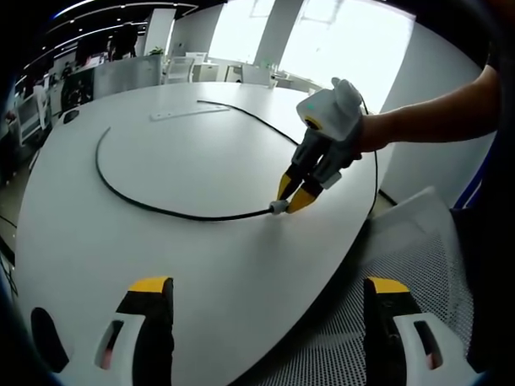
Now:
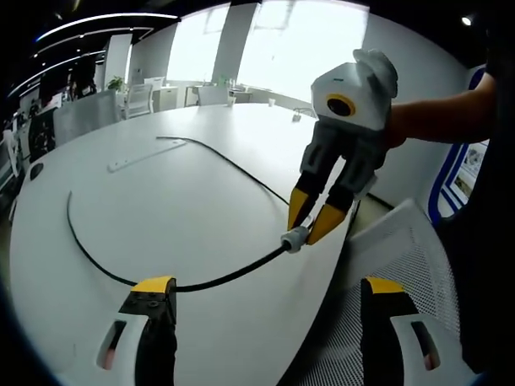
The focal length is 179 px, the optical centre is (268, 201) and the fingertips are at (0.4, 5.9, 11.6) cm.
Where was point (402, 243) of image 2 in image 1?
[421, 228]
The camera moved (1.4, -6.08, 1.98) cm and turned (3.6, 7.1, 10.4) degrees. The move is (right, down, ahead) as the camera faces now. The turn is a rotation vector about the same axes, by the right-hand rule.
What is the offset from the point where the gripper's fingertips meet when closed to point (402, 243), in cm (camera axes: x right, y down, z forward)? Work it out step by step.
Same point in image 1: (421, 228)
Lens distortion: too large to triangulate
Depth ≈ 22.8 cm
Right of the camera ≈ 22.1 cm
Down from the camera ≈ 6.9 cm
From the fingertips = (right, down, depth) − fingertips = (22.1, 6.9, 22.8) − (0.4, 5.9, 11.6) = (21.7, 1.0, 11.2) cm
Between the fingers? no
